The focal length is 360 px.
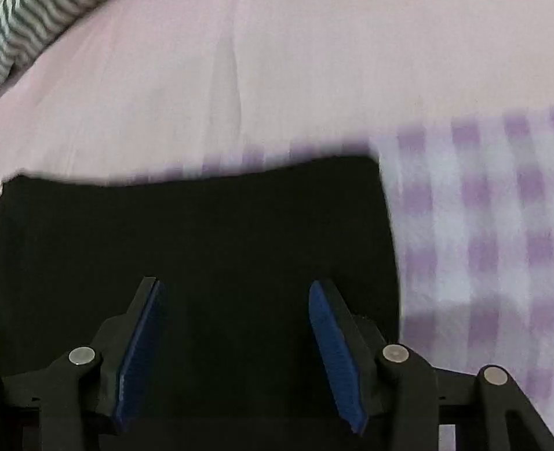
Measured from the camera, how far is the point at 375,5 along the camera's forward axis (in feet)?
0.574

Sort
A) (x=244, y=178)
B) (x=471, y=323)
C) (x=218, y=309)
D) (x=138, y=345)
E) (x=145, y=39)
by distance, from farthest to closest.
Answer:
1. (x=145, y=39)
2. (x=244, y=178)
3. (x=218, y=309)
4. (x=471, y=323)
5. (x=138, y=345)

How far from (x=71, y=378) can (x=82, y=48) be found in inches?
13.98

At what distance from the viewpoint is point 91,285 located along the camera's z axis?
0.592 feet

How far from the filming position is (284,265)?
14.8cm

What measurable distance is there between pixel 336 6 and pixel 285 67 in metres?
0.055

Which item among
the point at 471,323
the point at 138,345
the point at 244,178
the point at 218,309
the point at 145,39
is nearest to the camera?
the point at 138,345

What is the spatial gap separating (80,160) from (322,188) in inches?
7.44

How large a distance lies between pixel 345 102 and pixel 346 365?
4.96 inches

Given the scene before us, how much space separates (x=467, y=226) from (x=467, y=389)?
7.4 cm

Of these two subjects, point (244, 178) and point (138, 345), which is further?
point (244, 178)

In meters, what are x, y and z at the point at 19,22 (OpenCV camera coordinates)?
(-0.297, -0.235, 0.286)

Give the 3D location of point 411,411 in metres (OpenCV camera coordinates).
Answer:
(0.029, 0.039, 0.064)

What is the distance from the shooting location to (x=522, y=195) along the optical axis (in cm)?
12.2

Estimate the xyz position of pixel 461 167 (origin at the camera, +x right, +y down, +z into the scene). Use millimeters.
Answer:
(79, -23, 136)

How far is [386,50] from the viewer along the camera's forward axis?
0.165 m

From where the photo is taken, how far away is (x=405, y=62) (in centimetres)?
15.9

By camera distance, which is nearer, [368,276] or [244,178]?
[368,276]

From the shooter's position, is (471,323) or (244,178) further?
(244,178)

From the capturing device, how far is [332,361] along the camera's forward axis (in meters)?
0.095

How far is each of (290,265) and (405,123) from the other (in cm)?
8.2

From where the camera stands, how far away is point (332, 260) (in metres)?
0.143

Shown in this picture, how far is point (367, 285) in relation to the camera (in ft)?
0.445
